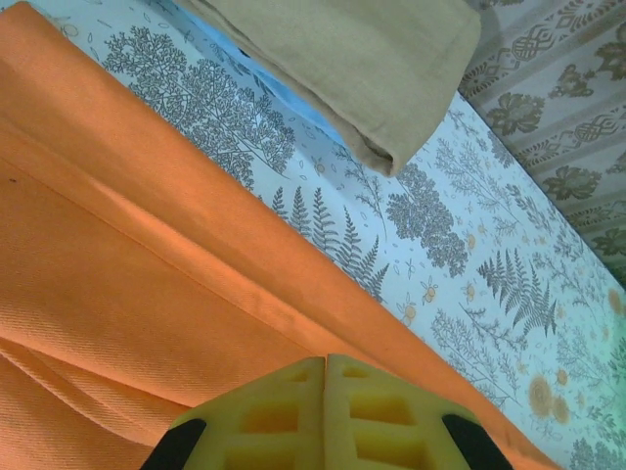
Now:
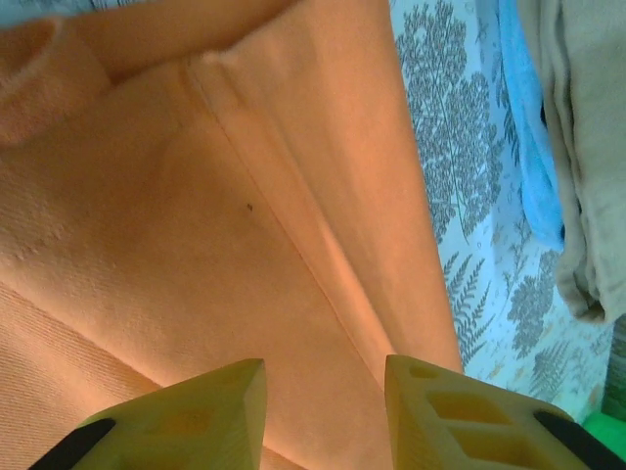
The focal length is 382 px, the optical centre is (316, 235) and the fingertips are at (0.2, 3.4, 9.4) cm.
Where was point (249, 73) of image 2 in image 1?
out of view
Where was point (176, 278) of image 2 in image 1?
out of view
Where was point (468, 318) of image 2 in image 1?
[343, 244]
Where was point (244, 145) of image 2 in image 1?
out of view
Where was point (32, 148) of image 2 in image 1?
out of view
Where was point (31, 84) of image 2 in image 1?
out of view
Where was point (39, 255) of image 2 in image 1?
out of view
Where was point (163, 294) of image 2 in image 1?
out of view
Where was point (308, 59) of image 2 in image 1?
[6, 72]
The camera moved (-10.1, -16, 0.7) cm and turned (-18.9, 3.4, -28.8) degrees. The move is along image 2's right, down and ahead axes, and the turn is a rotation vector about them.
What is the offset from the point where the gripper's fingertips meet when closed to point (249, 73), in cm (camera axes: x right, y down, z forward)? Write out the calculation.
Match in image 1: out of view, so can't triangulate
Depth ≈ 13.2 cm
Right of the camera = (x - centre x) × depth / focal length = (249 - 316) × 13.2 / 382 = -2.3 cm
Down from the camera = (y - centre y) × depth / focal length = (73 - 235) × 13.2 / 382 = -5.6 cm
From the fingertips = (right, down, depth) - fingertips = (-2.3, -5.6, 13.2) - (0.2, 3.4, 9.4) = (-2.5, -9.0, 3.8) cm
Between the fingers? no
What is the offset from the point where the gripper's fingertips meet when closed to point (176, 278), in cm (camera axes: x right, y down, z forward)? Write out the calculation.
Match in image 1: out of view, so can't triangulate
Depth ≈ 13.3 cm
Right of the camera = (x - centre x) × depth / focal length = (176 - 316) × 13.3 / 382 = -4.9 cm
Down from the camera = (y - centre y) × depth / focal length = (278 - 235) × 13.3 / 382 = 1.5 cm
From the fingertips = (right, down, depth) - fingertips = (-4.9, 1.5, 13.3) - (0.2, 3.4, 9.4) = (-5.1, -1.9, 3.9) cm
Between the fingers? no
